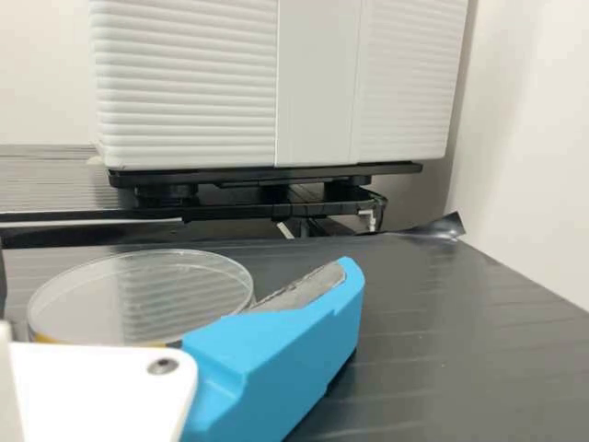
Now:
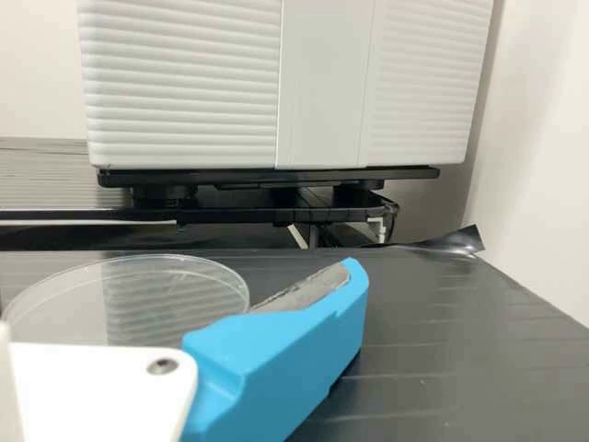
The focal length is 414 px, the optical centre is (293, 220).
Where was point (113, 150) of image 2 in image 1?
[127, 152]
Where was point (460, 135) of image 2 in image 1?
[441, 132]
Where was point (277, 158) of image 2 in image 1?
[276, 157]
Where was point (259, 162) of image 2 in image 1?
[259, 160]
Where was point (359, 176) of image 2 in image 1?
[350, 172]
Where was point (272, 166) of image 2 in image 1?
[272, 164]
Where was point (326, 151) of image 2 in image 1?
[320, 149]
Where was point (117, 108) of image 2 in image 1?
[130, 113]
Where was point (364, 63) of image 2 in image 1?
[354, 68]
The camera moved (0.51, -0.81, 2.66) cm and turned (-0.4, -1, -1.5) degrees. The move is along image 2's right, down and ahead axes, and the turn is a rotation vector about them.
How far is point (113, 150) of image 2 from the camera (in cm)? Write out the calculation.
Same point in image 1: (127, 152)
Lens distortion: small
Without the rotation = (127, 152) rotated by (0.4, 1, 1.5) degrees = (137, 145)
Shift in x = 137 - 113 = 24 px
Pixels from centre = 137 - 293 = -156 px
Depth = (focal length · move right - pixels from centre · move ahead) / shift = (414 · 0.51 - (-156) · 2.66) / 24 = (211.14 - (-414.96)) / 24 = 626.1 / 24 = 26.1 cm
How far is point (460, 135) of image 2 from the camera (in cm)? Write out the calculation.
Same point in image 1: (441, 132)
Lens distortion: small
Without the rotation = (441, 132) rotated by (0.4, 1, 1.5) degrees = (452, 132)
Shift in x = 452 - 460 = -8 px, too small to triangulate
Estimated depth ≈ 34.7 cm
